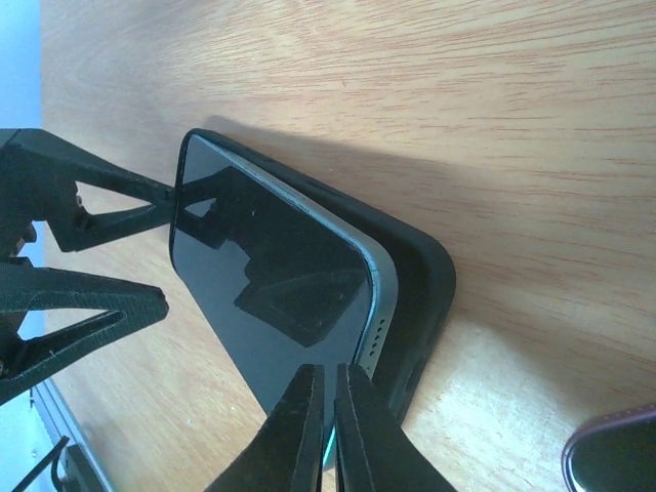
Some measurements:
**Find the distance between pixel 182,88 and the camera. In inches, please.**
Somewhere near 8.5 in.

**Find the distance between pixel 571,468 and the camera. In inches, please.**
Somewhere near 3.5 in.

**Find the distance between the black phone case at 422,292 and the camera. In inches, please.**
Somewhere near 4.2 in.

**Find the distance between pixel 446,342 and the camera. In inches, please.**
Somewhere near 4.6 in.

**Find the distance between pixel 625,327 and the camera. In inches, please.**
Somewhere near 3.4 in.

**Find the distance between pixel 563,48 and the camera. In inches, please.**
Somewhere near 3.6 in.

